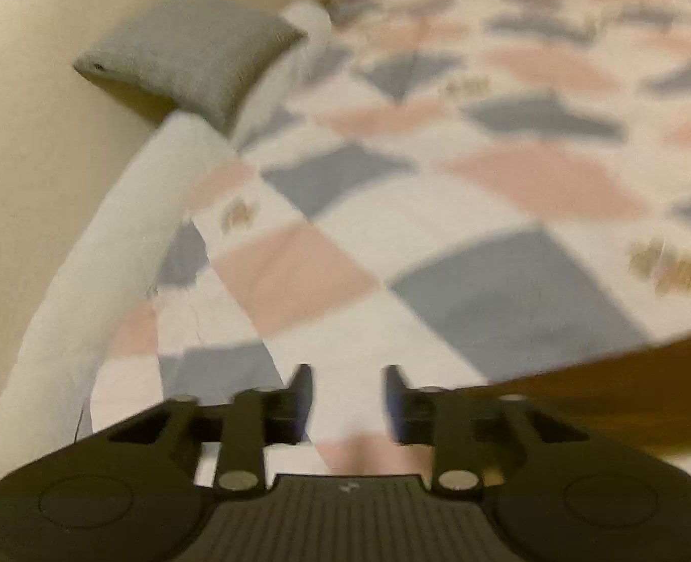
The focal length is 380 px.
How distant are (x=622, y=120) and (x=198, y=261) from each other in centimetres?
57.0

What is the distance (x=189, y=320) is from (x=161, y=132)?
19.33 inches

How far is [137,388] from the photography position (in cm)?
37.7

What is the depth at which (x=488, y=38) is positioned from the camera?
0.49 meters

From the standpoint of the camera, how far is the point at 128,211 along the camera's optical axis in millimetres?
596

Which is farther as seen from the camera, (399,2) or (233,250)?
(399,2)

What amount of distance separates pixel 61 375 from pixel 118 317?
0.14 meters

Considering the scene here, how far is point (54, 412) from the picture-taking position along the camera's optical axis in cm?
43.5

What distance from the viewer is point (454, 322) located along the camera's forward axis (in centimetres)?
26.5

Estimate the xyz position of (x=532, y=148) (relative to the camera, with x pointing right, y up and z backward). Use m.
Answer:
(0.201, 0.143, -0.352)

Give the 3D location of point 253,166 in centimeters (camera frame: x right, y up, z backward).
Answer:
(-14.0, 17.3, -54.0)

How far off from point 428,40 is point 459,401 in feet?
2.18

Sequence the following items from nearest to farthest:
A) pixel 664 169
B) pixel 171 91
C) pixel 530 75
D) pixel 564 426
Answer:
pixel 564 426 → pixel 664 169 → pixel 530 75 → pixel 171 91

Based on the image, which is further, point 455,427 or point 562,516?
point 455,427

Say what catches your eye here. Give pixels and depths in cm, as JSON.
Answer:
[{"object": "grey cushion", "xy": [195, 51], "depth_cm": 67.0}]

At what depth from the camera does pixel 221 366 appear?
35.3cm

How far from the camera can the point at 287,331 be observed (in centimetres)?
34.1

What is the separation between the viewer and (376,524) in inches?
2.00
